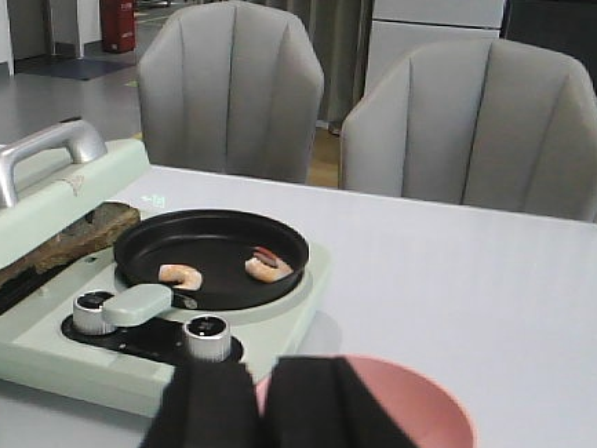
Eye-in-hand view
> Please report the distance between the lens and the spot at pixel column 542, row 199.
1.28 m
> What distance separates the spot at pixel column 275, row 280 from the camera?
0.52 m
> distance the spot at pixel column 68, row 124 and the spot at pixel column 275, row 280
0.22 m
